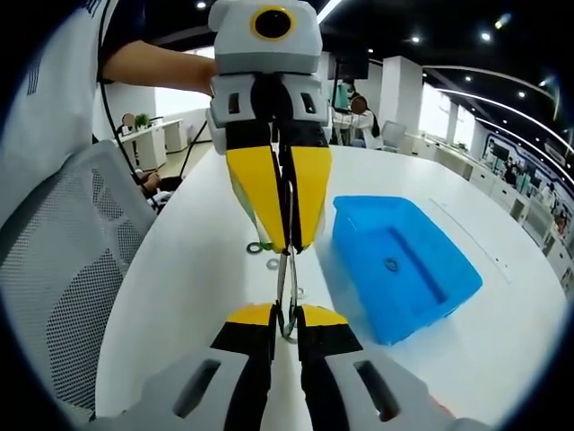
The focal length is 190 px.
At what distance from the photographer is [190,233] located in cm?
23.1

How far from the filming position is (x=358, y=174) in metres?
0.450

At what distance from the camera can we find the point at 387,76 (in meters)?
2.828

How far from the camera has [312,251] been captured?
0.218 metres

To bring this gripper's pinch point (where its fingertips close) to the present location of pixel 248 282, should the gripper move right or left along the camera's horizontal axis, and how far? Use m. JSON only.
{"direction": "left", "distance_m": 0.043}

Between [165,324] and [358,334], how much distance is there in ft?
0.555

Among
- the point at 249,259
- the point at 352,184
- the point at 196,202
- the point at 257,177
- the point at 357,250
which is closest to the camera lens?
the point at 257,177

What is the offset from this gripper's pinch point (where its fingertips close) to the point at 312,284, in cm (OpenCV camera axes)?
(1.9, 0.1, 5.3)

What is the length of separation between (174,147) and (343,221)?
14.093ft

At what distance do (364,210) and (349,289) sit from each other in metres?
0.107

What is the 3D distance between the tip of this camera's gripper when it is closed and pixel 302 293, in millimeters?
46

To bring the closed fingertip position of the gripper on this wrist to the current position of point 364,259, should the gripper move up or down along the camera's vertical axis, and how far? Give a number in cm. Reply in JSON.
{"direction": "up", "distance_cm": 2.6}

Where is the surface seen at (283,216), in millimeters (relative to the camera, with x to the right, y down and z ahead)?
(-2, -1, 78)

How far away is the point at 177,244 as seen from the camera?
210 millimetres

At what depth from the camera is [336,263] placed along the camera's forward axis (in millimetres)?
203

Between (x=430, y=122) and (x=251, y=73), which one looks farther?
(x=430, y=122)

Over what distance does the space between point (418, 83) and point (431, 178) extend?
409.1 centimetres

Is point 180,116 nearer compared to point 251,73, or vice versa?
point 251,73

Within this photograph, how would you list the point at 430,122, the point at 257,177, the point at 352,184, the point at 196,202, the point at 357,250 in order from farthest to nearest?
the point at 430,122, the point at 352,184, the point at 196,202, the point at 357,250, the point at 257,177

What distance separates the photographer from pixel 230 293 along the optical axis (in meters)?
0.164

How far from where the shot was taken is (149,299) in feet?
0.458

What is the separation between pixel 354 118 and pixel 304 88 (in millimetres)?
2222

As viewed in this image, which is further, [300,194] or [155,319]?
[155,319]

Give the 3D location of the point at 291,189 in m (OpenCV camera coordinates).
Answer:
(0.001, -0.013, 0.084)

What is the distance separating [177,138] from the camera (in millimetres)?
3232

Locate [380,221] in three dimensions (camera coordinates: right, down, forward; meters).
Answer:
(0.129, 0.002, 0.244)

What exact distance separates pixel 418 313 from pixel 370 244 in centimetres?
11.0
